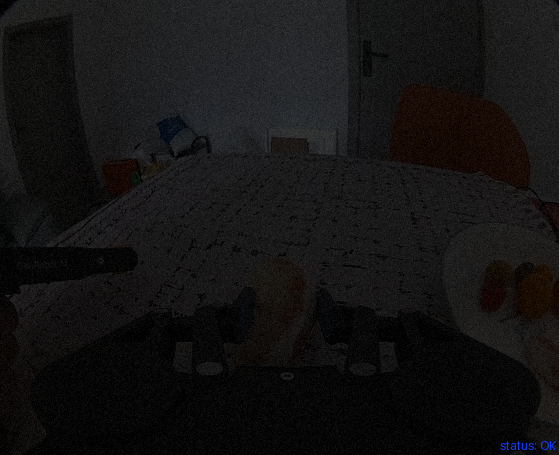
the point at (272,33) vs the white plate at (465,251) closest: The white plate at (465,251)
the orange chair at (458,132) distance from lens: 0.593 metres
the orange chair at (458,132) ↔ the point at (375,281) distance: 0.656 metres
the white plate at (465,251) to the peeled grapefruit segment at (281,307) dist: 0.166 metres
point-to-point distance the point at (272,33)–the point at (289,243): 1.649 metres
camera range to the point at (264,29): 1.295 metres
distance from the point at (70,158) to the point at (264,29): 2.115 metres
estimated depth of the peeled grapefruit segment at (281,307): 0.115 metres
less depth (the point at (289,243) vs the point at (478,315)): The point at (478,315)
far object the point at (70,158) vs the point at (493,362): The point at (70,158)
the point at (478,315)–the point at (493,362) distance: 0.143 metres
